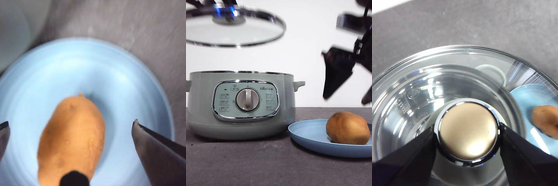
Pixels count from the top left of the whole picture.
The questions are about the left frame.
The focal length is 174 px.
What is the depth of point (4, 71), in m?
0.21
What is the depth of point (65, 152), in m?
0.15
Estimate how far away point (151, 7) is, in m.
0.23
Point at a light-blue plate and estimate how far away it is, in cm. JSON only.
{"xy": [126, 85], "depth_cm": 20.7}
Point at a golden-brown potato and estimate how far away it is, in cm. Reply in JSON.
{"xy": [73, 140], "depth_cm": 14.7}
